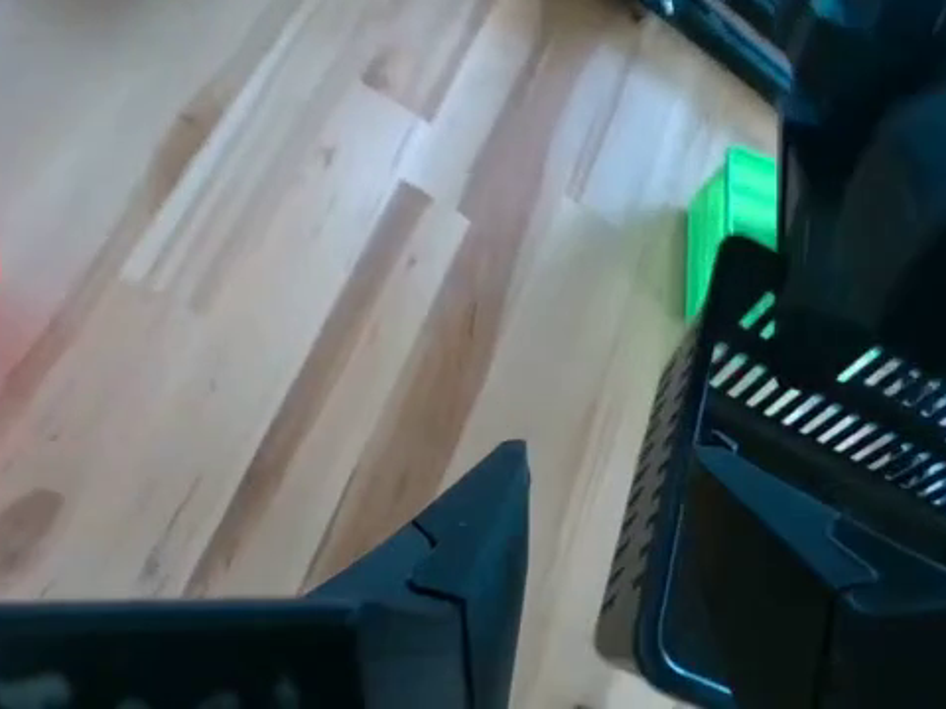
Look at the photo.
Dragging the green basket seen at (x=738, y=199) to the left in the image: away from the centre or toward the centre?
toward the centre
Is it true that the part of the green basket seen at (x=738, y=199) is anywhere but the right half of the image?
no
